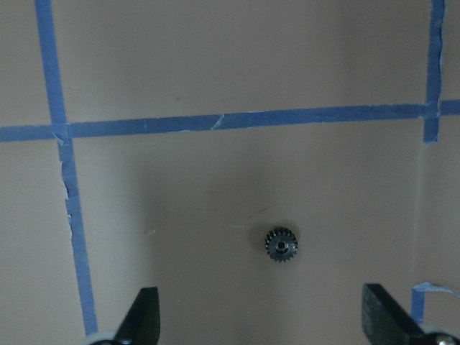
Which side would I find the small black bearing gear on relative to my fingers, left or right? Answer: Right
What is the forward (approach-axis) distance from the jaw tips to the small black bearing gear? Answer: 6.9 cm
